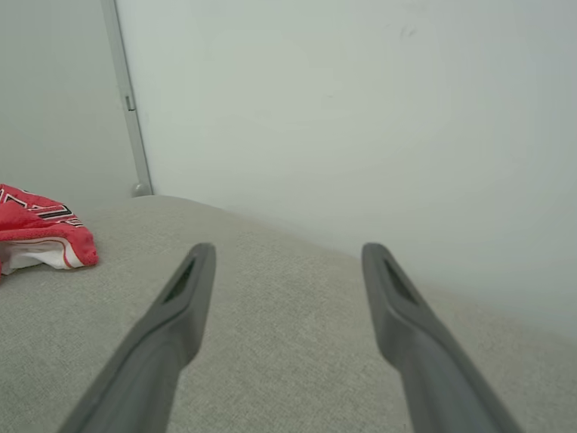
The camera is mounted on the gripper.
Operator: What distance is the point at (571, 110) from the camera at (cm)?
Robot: Roughly 41.3 centimetres.
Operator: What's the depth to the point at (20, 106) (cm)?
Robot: I'd say 72.1 centimetres.
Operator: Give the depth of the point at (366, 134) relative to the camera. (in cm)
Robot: 57.1 centimetres, roughly.
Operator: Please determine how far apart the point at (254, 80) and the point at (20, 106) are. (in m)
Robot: My estimate is 0.476 metres.
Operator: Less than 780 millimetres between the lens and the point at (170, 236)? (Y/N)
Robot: Y
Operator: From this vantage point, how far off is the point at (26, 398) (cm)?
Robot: It's about 26.2 centimetres away.
